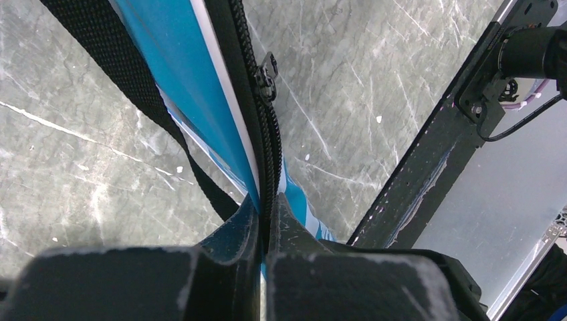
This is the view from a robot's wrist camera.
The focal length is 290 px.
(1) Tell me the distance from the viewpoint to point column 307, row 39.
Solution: Point column 307, row 39 lies at roughly 29.6 cm from the camera.
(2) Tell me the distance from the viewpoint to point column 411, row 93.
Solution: Point column 411, row 93 lies at roughly 37.1 cm from the camera.
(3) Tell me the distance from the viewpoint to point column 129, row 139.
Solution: Point column 129, row 139 lies at roughly 26.3 cm from the camera.
